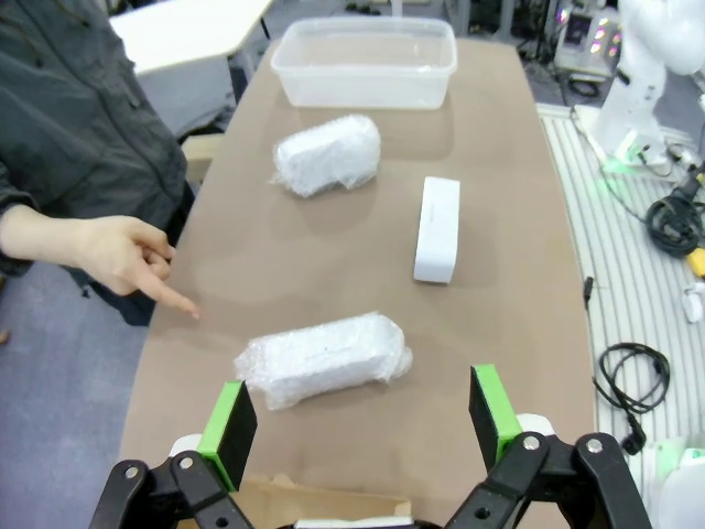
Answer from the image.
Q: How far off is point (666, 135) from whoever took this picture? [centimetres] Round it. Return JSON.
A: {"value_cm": 84}
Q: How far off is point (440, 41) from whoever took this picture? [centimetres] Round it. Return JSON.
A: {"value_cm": 71}
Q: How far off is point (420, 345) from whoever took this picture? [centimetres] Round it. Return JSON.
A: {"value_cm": 48}
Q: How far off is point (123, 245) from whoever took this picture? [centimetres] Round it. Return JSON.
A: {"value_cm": 36}
